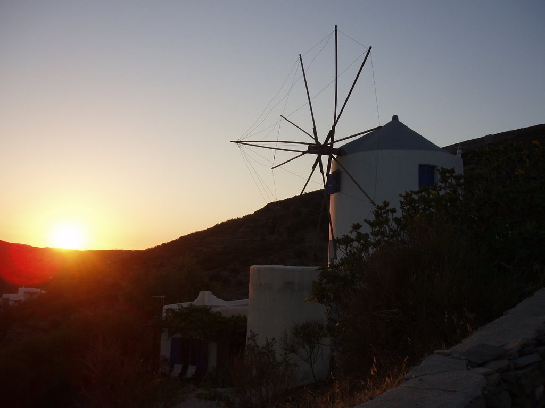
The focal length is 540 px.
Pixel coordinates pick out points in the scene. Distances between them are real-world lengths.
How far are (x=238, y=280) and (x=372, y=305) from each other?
28802 mm

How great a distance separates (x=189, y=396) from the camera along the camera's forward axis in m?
14.7

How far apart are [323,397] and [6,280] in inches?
1886

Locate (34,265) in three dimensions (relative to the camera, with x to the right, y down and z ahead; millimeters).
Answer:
(-25541, 6664, 57656)

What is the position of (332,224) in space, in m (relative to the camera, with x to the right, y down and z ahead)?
(1.83, 0.62, 16.28)

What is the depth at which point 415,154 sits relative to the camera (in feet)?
49.5

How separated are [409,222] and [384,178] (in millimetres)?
5714

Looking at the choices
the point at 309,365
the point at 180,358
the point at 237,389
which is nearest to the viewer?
the point at 237,389

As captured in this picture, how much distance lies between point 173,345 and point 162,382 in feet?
31.5

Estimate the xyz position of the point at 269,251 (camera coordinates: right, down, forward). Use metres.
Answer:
(-0.25, 3.42, 38.53)

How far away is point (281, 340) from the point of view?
41.6ft

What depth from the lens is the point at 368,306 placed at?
7402 mm

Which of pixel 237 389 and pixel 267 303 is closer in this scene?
pixel 237 389

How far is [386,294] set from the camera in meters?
7.24

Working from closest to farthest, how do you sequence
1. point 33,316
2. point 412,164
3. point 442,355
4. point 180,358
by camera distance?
1. point 442,355
2. point 412,164
3. point 180,358
4. point 33,316

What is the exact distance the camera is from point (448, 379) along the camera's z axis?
407cm

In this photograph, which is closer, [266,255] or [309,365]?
[309,365]

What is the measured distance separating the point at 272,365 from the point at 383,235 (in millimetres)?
3293

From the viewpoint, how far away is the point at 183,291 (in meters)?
28.6

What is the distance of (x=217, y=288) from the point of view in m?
30.2

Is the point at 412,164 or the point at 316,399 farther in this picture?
the point at 412,164

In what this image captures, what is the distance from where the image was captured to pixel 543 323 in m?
5.23

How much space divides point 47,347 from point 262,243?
21418 millimetres
